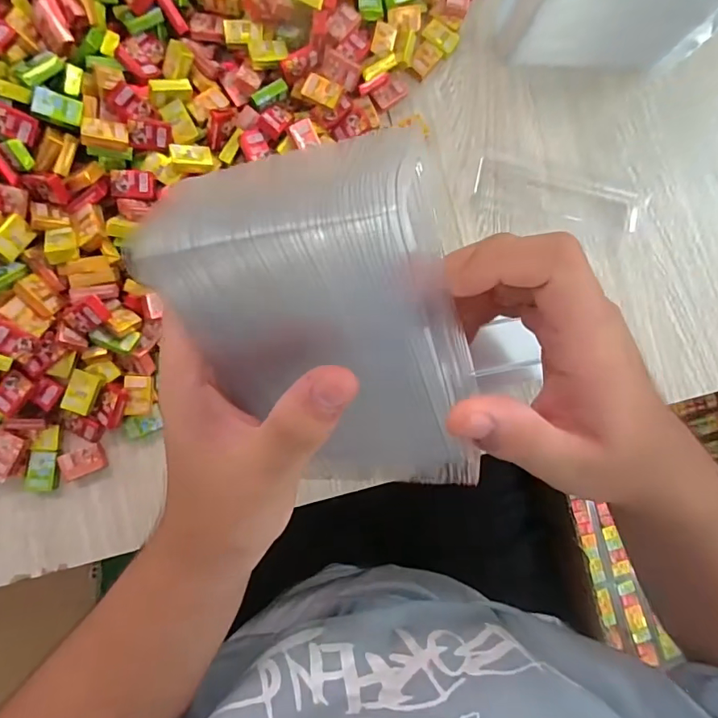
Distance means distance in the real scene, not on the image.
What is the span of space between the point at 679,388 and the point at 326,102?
1.090ft

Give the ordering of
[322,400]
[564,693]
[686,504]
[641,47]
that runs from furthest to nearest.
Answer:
[641,47] > [564,693] > [686,504] > [322,400]

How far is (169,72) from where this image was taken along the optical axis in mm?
311

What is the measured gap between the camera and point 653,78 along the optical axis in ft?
1.222

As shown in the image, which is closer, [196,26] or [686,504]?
[686,504]

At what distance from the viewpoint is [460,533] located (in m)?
0.509

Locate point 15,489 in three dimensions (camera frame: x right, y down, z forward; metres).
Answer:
(-0.227, 0.086, 0.316)

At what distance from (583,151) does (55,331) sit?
15.63 inches

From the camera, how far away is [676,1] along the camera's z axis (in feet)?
1.073

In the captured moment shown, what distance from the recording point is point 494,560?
0.500 metres

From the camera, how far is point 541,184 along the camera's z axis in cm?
36.2

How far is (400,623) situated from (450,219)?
0.947ft

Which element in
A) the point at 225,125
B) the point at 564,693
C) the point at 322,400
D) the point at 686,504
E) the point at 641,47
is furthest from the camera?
the point at 641,47

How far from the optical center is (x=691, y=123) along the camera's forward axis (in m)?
0.380

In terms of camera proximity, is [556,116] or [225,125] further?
[556,116]

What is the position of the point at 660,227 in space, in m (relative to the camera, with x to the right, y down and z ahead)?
(0.236, -0.104, 0.372)

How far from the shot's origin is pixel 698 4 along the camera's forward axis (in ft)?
1.069

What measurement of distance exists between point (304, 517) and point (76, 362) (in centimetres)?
27.8

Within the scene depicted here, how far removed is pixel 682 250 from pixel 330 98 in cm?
29.3

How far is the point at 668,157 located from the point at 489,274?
1.034 feet

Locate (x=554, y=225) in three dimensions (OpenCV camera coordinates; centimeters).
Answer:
(14.7, -10.2, 35.8)

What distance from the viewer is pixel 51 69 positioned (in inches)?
11.40
